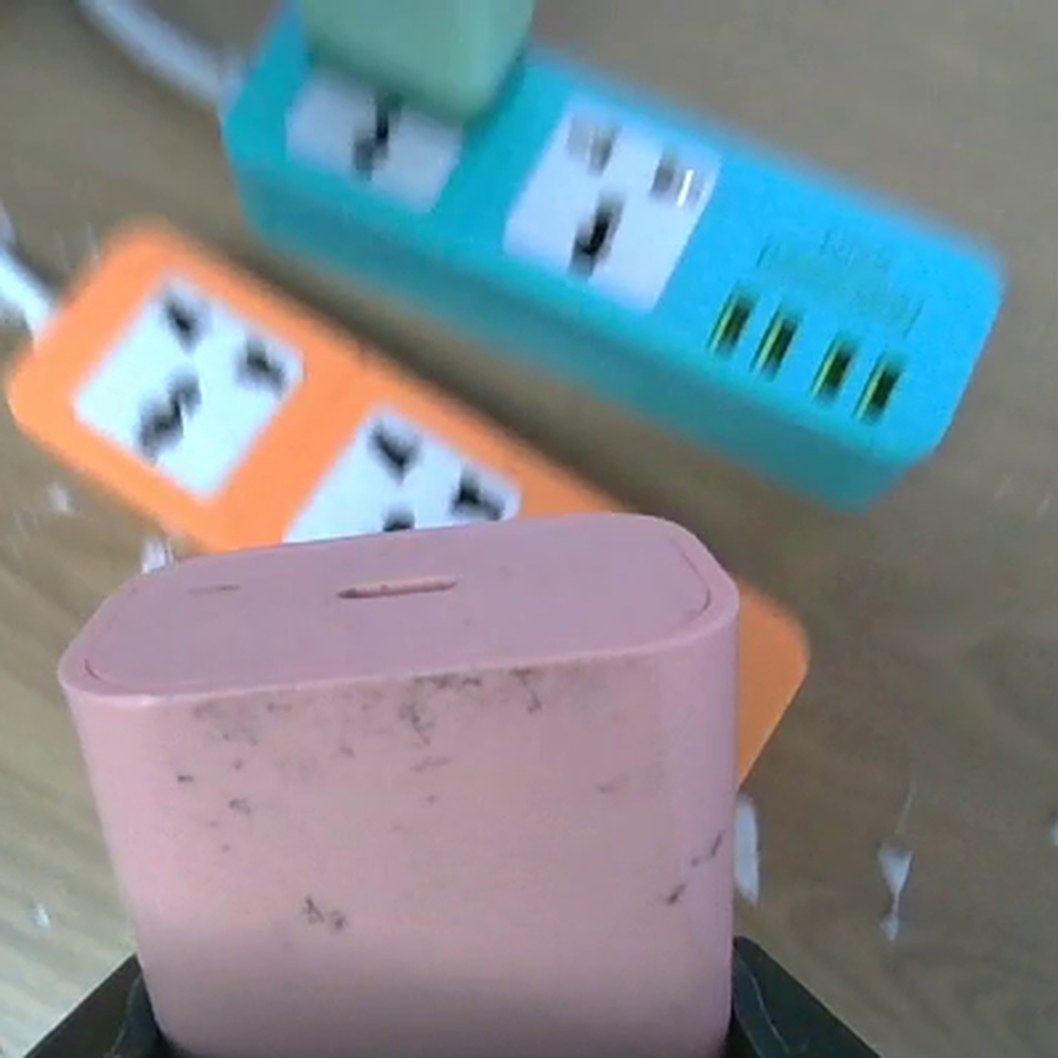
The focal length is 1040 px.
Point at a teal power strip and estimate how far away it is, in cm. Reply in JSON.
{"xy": [610, 237], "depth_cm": 20.6}
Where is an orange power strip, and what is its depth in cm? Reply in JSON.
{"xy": [179, 384], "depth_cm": 19.9}
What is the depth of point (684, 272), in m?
0.205
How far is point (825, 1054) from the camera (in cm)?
6.8
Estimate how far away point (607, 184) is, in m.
0.208
